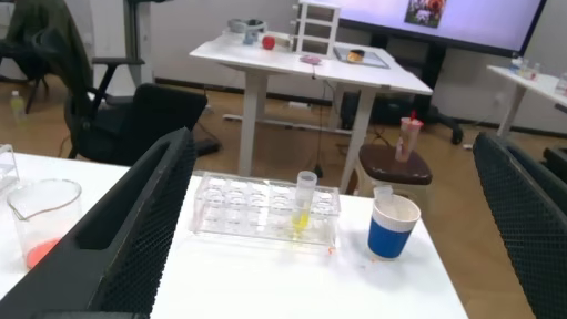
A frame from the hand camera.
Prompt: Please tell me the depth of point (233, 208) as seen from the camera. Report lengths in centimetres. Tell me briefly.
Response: The distance between the lens and point (233, 208) is 59.9 centimetres.

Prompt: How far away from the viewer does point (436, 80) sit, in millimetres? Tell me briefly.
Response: The camera sees point (436, 80) at a depth of 3138 millimetres.

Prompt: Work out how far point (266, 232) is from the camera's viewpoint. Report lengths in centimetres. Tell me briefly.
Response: The depth of point (266, 232) is 61.2 centimetres.

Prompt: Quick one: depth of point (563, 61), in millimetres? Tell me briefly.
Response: Point (563, 61) appears at a camera distance of 3049 millimetres.

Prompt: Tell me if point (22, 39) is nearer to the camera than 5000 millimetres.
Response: Yes

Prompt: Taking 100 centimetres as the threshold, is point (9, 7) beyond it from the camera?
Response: Yes

